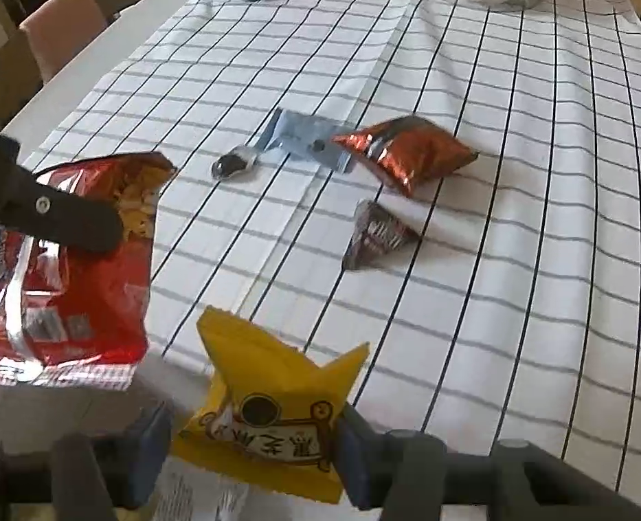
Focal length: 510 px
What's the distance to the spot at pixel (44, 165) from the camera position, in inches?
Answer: 19.9 inches
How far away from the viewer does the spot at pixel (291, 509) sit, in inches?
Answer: 10.9 inches
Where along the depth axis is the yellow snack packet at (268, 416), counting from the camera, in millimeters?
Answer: 127 millimeters
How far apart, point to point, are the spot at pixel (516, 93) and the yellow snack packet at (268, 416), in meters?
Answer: 0.482 meters
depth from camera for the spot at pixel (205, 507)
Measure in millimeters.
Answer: 263 millimeters
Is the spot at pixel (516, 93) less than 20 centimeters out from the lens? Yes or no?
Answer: no
